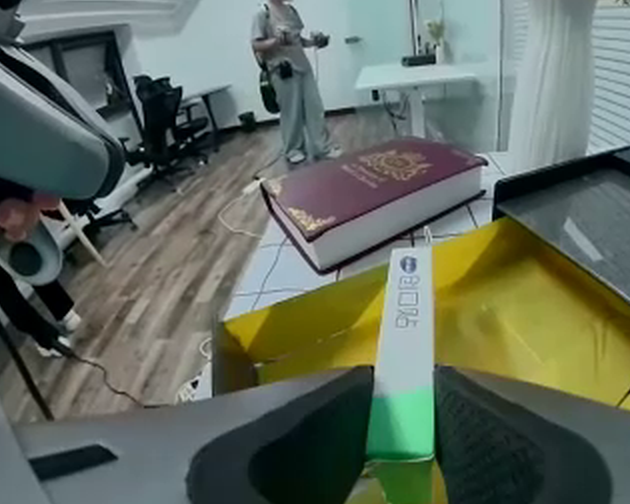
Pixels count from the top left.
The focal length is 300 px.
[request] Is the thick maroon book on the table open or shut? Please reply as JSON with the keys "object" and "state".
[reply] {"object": "maroon book", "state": "shut"}
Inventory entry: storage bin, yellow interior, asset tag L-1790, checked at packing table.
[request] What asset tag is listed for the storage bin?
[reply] The storage bin's asset tag is L-1790.
[request] Camera-to-bandage box at (405, 329) range? Measure in m. Answer in JSON.
[reply] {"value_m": 0.12}
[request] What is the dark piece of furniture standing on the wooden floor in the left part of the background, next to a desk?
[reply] It is a black office chair.
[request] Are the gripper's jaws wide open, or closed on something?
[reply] Closed on something
